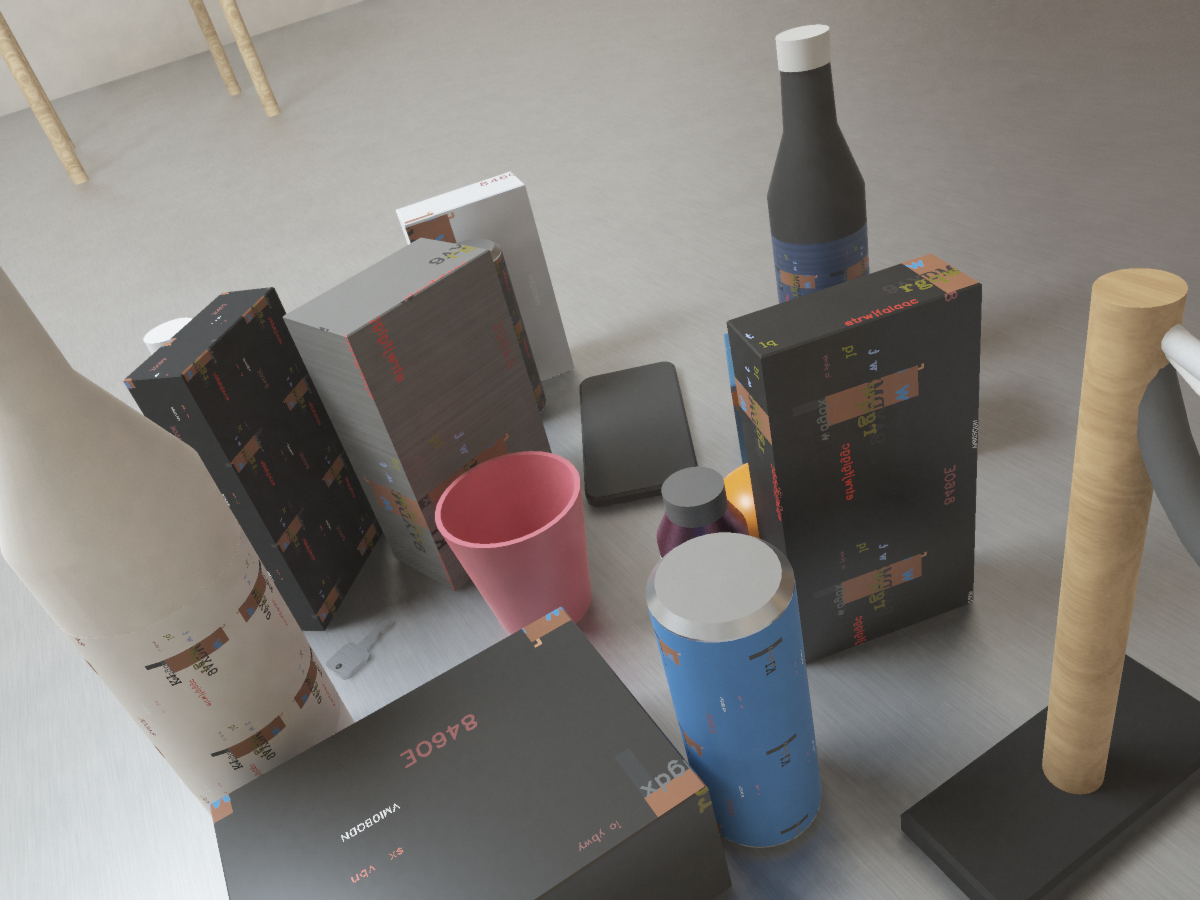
Is it the spot at pixel (x=9, y=432) or the box @ (x=866, y=446) that's closer to the camera?
the spot at pixel (x=9, y=432)
From where the camera stands, is the can @ (x=739, y=682) or the phone @ (x=633, y=433) closer?
the can
Find the distance between the can @ (x=739, y=682) and the box @ (x=866, y=446).
12.5 centimeters
Report the point-to-point distance between the phone @ (x=633, y=433) and the spot at pixel (x=166, y=608).
34.8 centimeters
Estimate the distance from the camera to the spot at pixel (x=1114, y=201).
76.6 centimeters
I want to know how far the spot at pixel (x=1000, y=863) is from the spot at pixel (x=1101, y=562).
13.0 centimeters
closest to cam between the spot at pixel (x=1000, y=863) and the spot at pixel (x=1101, y=562)?
the spot at pixel (x=1101, y=562)
